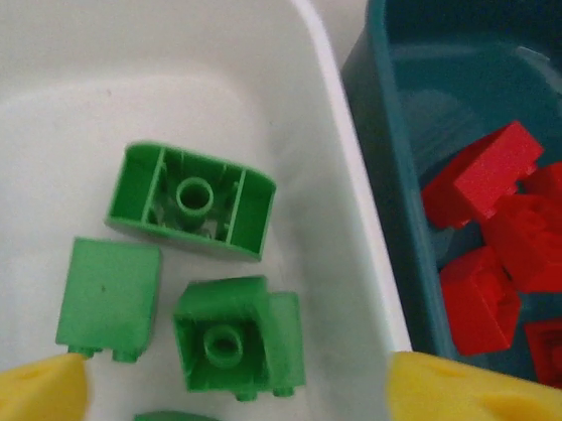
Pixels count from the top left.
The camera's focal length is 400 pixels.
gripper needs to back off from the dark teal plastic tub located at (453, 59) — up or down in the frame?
down
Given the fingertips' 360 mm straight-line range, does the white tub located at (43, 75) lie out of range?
no
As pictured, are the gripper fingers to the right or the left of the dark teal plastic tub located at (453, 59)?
left
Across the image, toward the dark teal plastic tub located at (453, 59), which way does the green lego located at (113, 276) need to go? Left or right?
right
